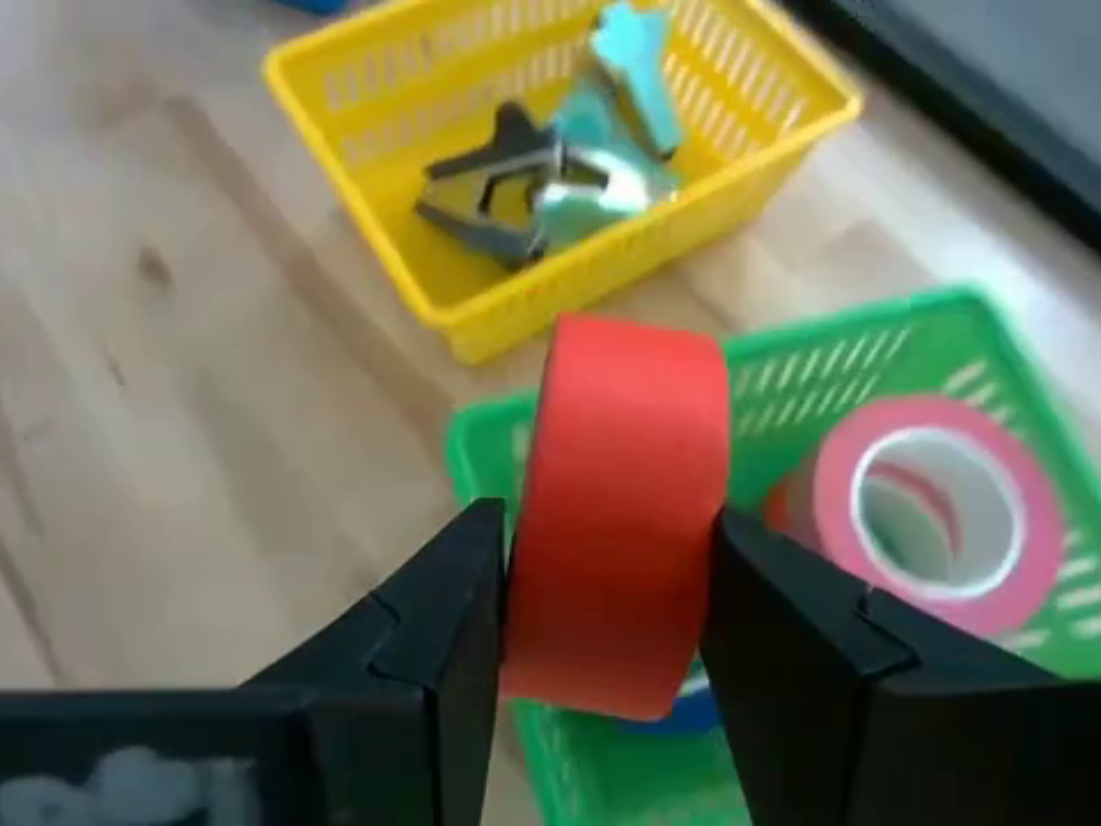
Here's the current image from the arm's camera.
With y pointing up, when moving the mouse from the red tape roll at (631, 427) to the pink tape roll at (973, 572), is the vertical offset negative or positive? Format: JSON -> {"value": "negative"}
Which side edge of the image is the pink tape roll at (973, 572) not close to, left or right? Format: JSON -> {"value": "left"}
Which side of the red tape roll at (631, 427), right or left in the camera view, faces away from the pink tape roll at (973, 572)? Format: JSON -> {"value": "left"}
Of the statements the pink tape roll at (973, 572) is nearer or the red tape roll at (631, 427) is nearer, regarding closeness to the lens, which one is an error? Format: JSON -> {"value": "the pink tape roll is nearer"}
